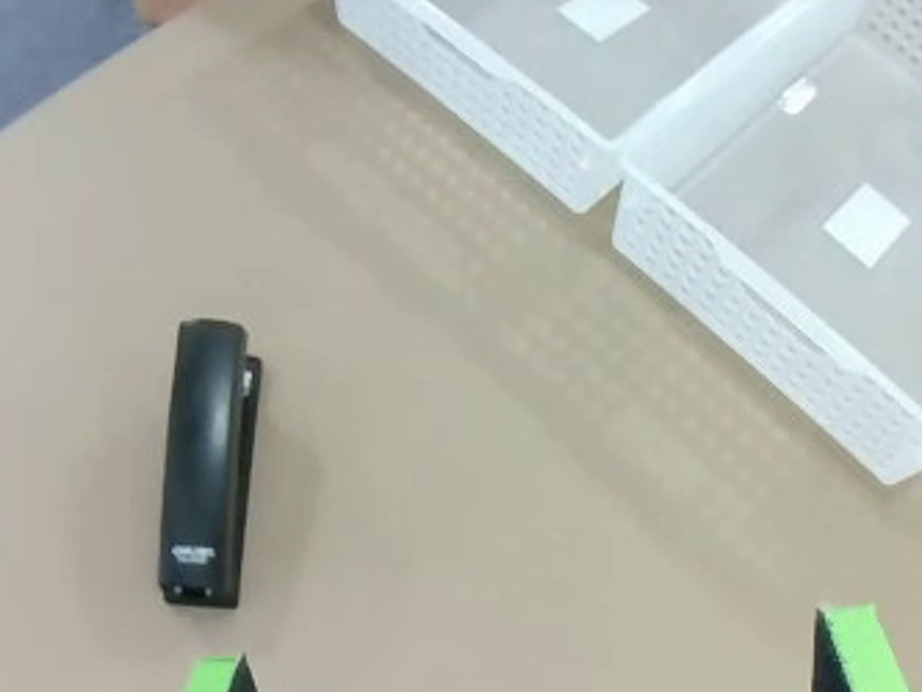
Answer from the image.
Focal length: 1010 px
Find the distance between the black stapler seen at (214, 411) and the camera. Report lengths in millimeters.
402 millimeters
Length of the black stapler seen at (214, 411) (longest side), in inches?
4.7 inches
